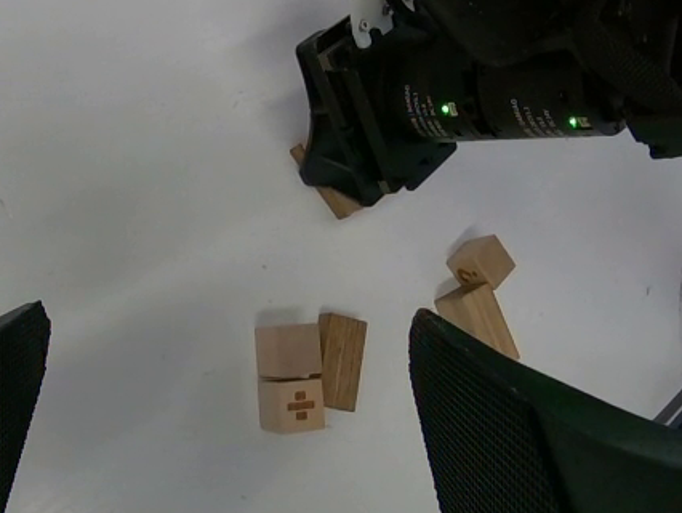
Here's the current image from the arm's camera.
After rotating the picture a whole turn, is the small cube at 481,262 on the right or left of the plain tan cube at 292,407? right
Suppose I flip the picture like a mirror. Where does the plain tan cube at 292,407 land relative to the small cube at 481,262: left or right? right
